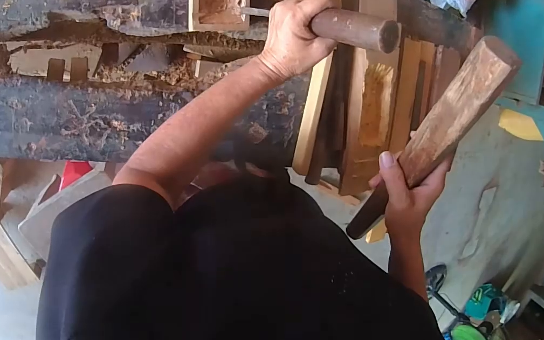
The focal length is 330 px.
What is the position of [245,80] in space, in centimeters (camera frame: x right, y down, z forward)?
(-3.0, -9.9, 35.8)

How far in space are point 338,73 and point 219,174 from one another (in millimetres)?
303

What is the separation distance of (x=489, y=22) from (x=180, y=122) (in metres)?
1.621

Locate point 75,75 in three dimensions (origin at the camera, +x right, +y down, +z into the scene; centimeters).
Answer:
(-36.1, -16.8, 51.3)

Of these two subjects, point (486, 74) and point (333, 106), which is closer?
point (486, 74)

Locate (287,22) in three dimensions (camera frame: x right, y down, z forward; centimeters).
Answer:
(1.6, -15.3, 32.1)

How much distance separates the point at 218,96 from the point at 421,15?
1.663ft

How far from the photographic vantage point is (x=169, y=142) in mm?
333

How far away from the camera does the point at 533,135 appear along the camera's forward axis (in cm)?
202.0

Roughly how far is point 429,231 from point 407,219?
194.9cm

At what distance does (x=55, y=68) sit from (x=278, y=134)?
0.435 meters

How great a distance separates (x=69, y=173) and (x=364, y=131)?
696mm

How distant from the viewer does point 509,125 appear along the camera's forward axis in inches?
72.00

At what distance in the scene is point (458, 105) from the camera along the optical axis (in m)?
0.249

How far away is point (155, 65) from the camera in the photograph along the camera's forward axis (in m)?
1.069

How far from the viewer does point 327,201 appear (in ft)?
4.818

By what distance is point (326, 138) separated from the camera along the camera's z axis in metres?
0.627

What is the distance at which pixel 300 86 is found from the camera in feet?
1.915

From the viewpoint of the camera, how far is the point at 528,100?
119.6 centimetres
